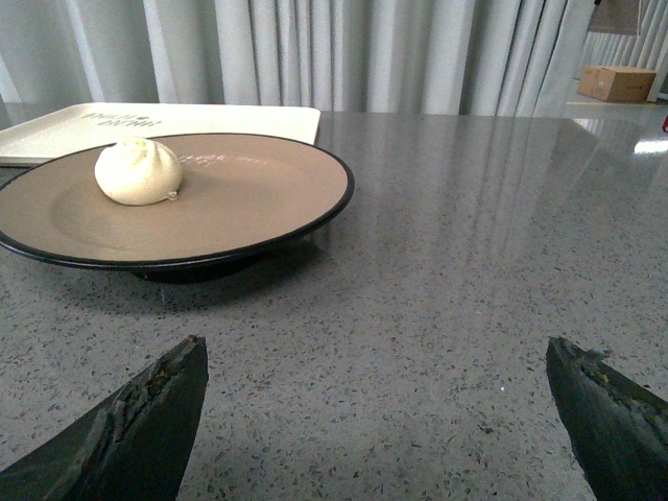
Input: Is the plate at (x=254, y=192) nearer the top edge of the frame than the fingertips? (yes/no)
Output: Yes.
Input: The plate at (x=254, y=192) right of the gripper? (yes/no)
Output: no
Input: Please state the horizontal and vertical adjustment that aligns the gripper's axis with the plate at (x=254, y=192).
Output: Left: 0.070 m, down: 0.048 m.
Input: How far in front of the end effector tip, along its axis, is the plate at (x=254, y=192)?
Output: Approx. 0.224 m.
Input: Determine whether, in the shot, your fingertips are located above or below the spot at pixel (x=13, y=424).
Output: Above.
